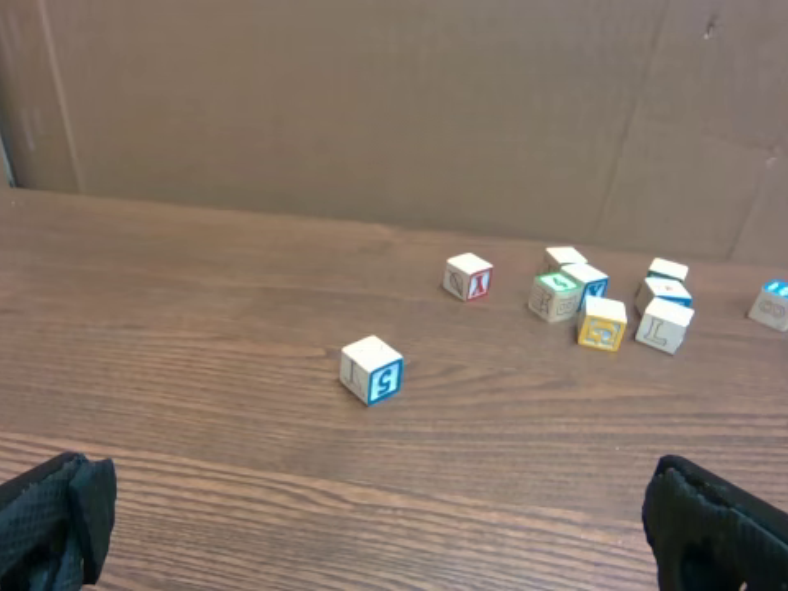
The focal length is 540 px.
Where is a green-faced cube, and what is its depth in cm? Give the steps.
Location: (557, 289)
Endpoints: (531, 297), (580, 297)
Apparent span = 580 − 531 = 49 px
Actual span ≈ 4.0 cm
Depth = focal length × actual span / apparent span = 540 × 4.0 / 49 = 44.1 cm
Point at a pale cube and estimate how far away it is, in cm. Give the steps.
Location: (468, 271)
Endpoints: (444, 272), (490, 281)
Apparent span = √((490 − 444)² + (281 − 272)²) = 47 px
Actual span ≈ 4.1 cm
Depth = focal length × actual span / apparent span = 540 × 4.1 / 47 = 47.1 cm
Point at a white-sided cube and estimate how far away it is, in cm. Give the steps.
Location: (370, 361)
Endpoints: (348, 344), (396, 393)
Apparent span = √((396 − 348)² + (393 − 344)²) = 69 px
Actual span ≈ 4.7 cm
Depth = focal length × actual span / apparent span = 540 × 4.7 / 69 = 36.8 cm
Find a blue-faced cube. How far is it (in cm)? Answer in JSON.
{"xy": [782, 301], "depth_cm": 45.1}
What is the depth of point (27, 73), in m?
0.640
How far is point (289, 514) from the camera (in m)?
0.282
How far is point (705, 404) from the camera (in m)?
0.372
